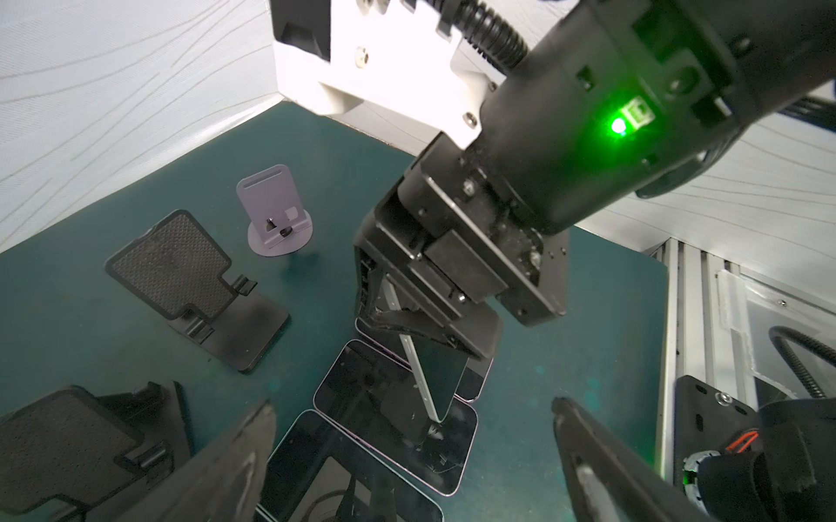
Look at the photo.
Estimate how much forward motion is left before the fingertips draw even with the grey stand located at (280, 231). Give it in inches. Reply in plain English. Approx. 10.6 inches.
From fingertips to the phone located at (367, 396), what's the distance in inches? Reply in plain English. Something like 8.2 inches.
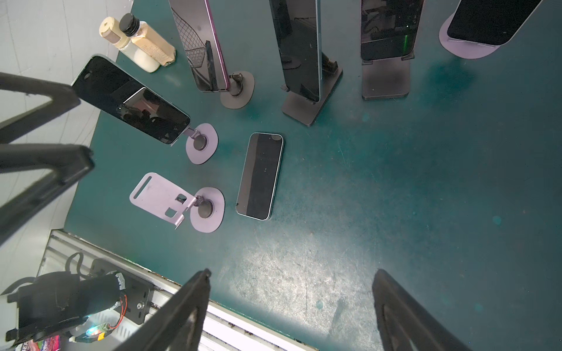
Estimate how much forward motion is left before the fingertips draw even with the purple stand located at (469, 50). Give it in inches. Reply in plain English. Approx. 10.6 inches.
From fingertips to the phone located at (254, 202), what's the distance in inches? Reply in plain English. Something like 10.5 inches.
